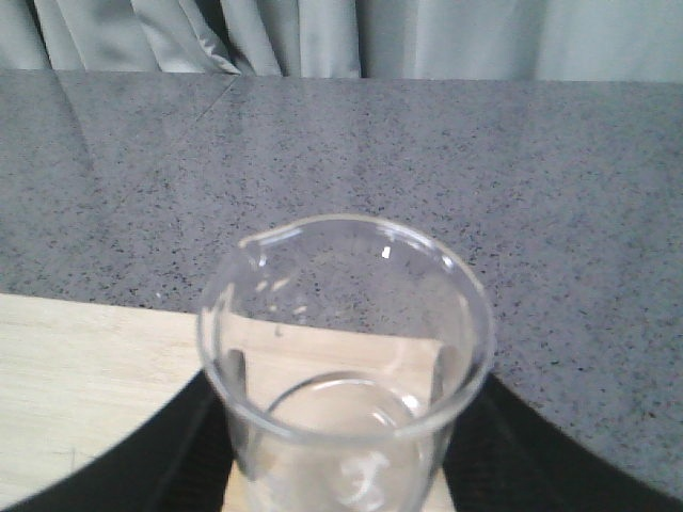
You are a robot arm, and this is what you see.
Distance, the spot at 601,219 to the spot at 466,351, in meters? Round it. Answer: about 0.24 meters
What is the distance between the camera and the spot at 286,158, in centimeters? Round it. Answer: about 37 centimeters
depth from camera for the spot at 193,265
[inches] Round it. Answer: about 11 inches
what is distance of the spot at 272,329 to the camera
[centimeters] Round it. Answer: about 11 centimeters
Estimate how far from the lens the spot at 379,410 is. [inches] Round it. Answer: about 4 inches
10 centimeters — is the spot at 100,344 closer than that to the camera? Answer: no
